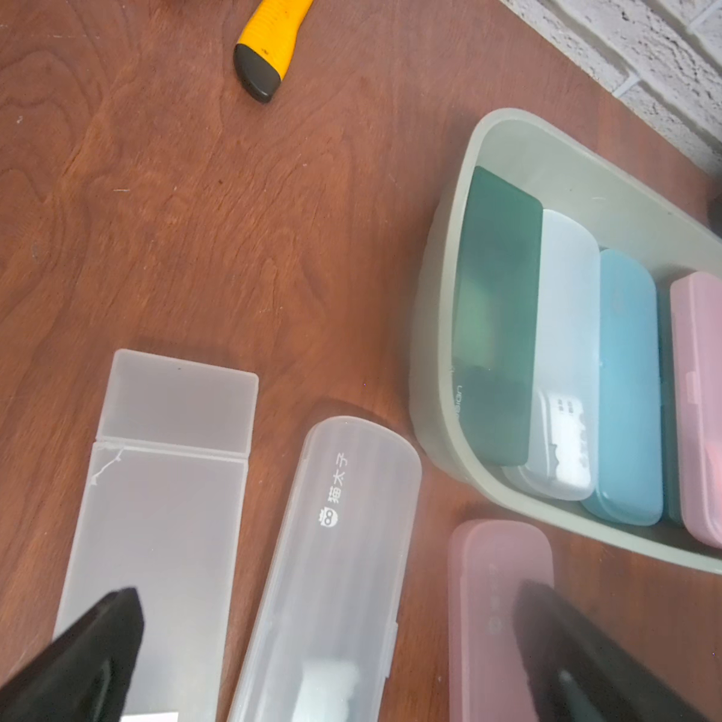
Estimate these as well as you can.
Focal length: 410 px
EE vertical move in image to aim at the storage box at (518, 146):
Up
gripper approach distance the storage box at (518, 146):
27.5 cm
the storage box at (518, 146) sideways distance from gripper:
13.8 cm to the right
